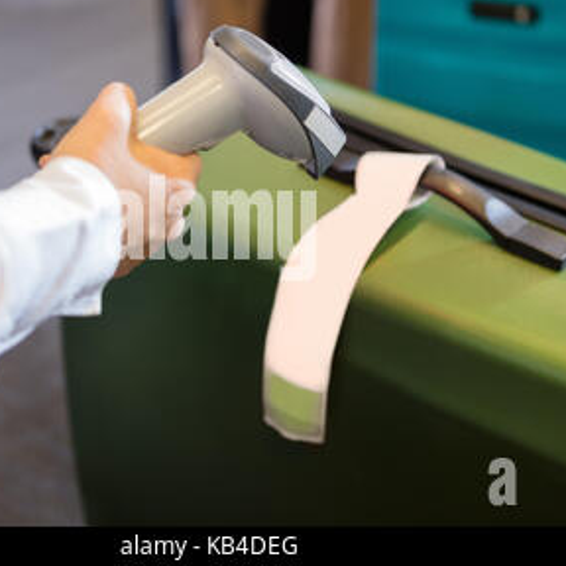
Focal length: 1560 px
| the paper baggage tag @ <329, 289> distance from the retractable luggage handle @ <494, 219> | 12 centimetres |
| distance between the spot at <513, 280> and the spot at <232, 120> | 21 centimetres |
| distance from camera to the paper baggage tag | 100 centimetres |
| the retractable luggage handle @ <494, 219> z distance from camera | 101 centimetres |
